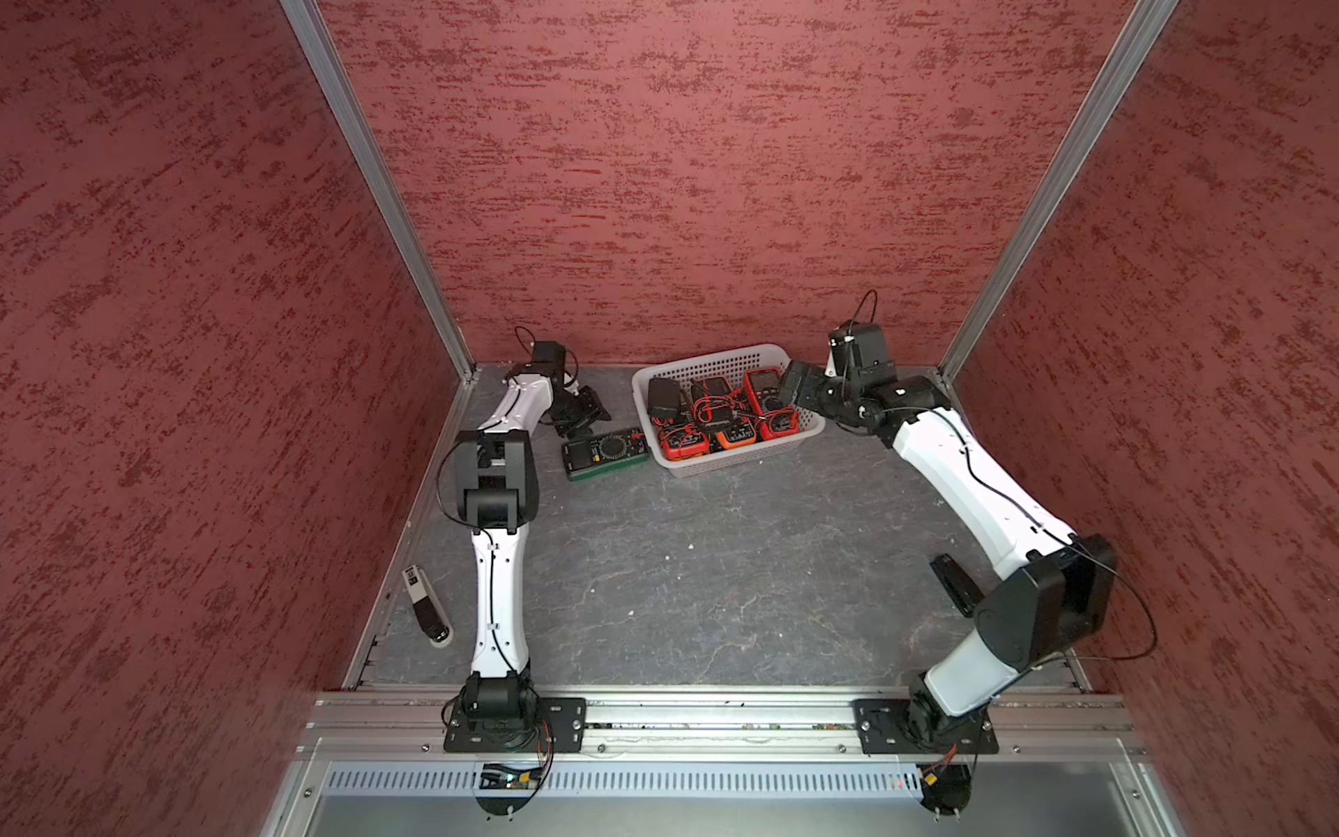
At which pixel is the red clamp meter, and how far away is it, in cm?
(777, 416), 101.7 cm
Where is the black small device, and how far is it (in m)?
(662, 397), 1.061 m
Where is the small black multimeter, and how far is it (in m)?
(713, 401), 0.969 m
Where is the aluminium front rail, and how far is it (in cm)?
(617, 722), 76.9 cm
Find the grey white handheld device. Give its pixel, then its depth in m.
(437, 628), 0.797 m
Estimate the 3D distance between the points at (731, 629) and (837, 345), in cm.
50.9
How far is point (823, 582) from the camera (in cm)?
90.3
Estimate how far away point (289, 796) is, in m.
0.71
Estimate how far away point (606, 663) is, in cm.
81.4
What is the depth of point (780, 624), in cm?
85.3
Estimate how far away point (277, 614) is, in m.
0.70
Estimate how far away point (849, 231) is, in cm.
98.9
